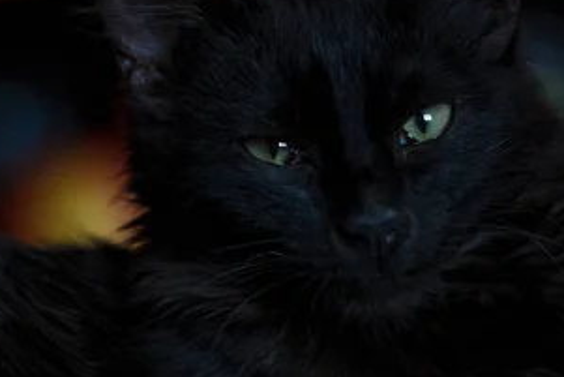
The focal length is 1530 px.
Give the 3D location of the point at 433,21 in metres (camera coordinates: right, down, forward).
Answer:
(0.12, -0.13, 1.19)

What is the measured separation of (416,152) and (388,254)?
0.08 metres

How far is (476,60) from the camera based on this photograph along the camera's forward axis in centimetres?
119

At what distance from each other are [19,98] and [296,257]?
1.59 meters

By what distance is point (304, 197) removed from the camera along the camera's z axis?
44.5 inches

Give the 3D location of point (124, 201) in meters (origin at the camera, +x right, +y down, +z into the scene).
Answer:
(-0.13, 0.01, 1.27)

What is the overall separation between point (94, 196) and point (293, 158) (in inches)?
54.6

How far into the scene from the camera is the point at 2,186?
2567mm

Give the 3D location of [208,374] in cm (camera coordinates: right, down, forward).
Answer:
(-5, 13, 111)

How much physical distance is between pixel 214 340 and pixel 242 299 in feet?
0.13

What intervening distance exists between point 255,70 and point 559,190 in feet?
0.83

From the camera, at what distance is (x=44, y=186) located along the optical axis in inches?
98.8

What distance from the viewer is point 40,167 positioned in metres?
2.56

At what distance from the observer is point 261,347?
1121mm

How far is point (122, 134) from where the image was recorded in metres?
1.33

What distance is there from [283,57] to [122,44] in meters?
0.15

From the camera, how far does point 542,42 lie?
254cm

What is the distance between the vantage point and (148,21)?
124 cm
